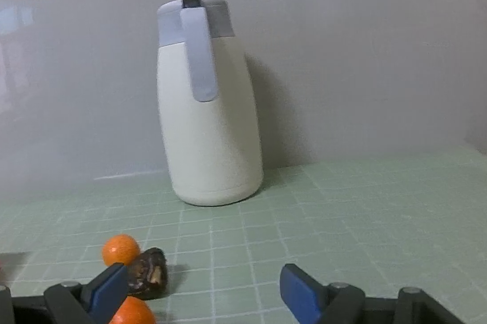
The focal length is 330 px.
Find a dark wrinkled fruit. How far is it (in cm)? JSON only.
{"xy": [147, 272], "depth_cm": 27.0}
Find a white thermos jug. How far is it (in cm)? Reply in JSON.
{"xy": [202, 38], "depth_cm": 31.7}
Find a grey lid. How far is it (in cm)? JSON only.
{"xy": [216, 8], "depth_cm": 35.6}
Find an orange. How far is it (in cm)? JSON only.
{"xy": [120, 248], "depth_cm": 30.0}
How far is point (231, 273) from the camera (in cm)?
29.5
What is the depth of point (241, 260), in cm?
31.2
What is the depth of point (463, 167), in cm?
41.7
